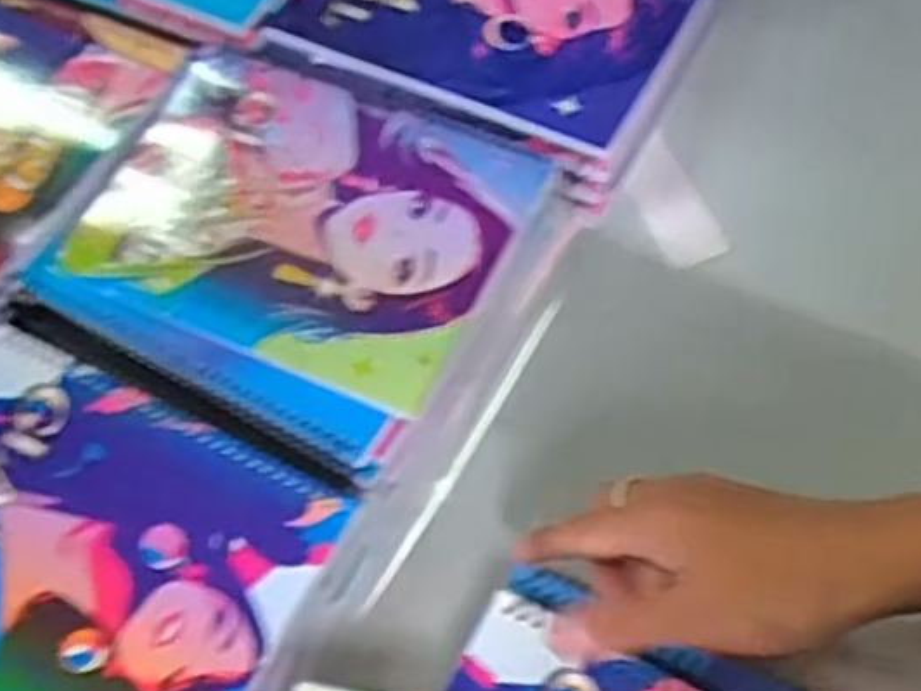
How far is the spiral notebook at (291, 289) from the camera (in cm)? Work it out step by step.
Opposite edges: (132, 148), (463, 327)
Real span ≈ 17.6 cm
Span in the image = √((463 − 132)² + (327 − 148)²) = 376 px
Focal length ≈ 1080 px
Distance from the camera = focal length × real span ÷ span in the image = 1080 × 17.6 ÷ 376 = 50.6 cm
